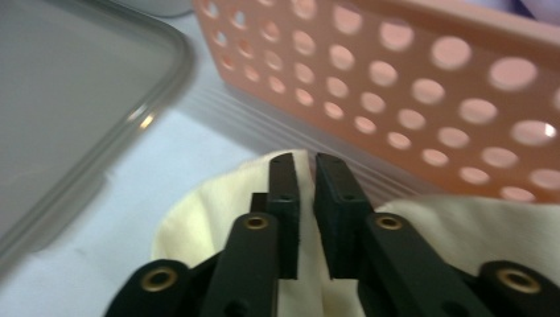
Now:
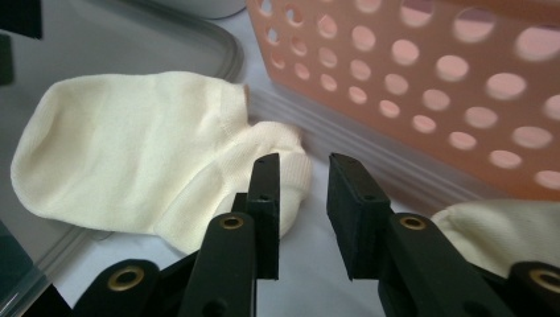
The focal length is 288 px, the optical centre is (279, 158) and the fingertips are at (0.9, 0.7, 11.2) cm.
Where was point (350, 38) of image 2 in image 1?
[292, 43]
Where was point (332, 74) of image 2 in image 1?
[279, 77]
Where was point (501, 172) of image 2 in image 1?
[432, 169]
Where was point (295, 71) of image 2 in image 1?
[245, 73]
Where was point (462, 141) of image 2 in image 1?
[398, 141]
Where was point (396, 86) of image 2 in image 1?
[337, 89]
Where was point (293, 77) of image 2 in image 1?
[244, 78]
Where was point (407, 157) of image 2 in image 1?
[352, 156]
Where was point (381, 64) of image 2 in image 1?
[321, 67]
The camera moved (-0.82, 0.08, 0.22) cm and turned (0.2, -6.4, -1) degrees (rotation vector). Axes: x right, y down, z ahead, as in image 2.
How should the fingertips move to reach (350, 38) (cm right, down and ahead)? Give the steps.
In image 1: (292, 43)
Lens distortion: small
Without the rotation = (292, 43) rotated by (-0.2, 6.4, 1) degrees = (327, 43)
Disparity in x = 327 - 350 = -23 px
Pixels from centre = 327 - 279 = 48 px
Depth = (focal length * move right - pixels from centre * move ahead) / disparity = (288 * (-0.82) - 48 * 0.22) / (-23) = (-236.16 - 10.56) / (-23) = -246.72 / (-23) = 10.7 cm
Right of the camera = (x - centre x) * depth / focal length = (350 - 279) * 10.7 / 288 = 2.6 cm
Down from the camera = (y - centre y) * depth / focal length = (38 - 158) * 10.7 / 288 = -4.5 cm
Offset = (right, down, depth) - fingertips = (2.6, -4.5, 10.7) - (0.9, 0.7, 11.2) = (1.7, -5.2, -0.5) cm
If I closed now, would that point be between the fingertips? no
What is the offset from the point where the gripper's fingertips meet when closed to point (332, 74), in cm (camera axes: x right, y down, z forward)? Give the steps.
In image 1: (279, 77)
Lens distortion: small
Without the rotation = (279, 77) rotated by (-0.2, 6.4, 1) degrees = (313, 78)
Disparity in x = 313 - 332 = -19 px
Pixels from centre = 313 - 279 = 34 px
Depth = (focal length * move right - pixels from centre * move ahead) / disparity = (288 * (-0.82) - 34 * 0.22) / (-19) = (-236.16 - 7.48) / (-19) = -243.64 / (-19) = 12.8 cm
Right of the camera = (x - centre x) * depth / focal length = (332 - 279) * 12.8 / 288 = 2.4 cm
Down from the camera = (y - centre y) * depth / focal length = (74 - 158) * 12.8 / 288 = -3.7 cm
Offset = (right, down, depth) - fingertips = (2.4, -3.7, 12.8) - (0.9, 0.7, 11.2) = (1.5, -4.4, 1.6) cm
If I closed now, would that point be between the fingertips? no
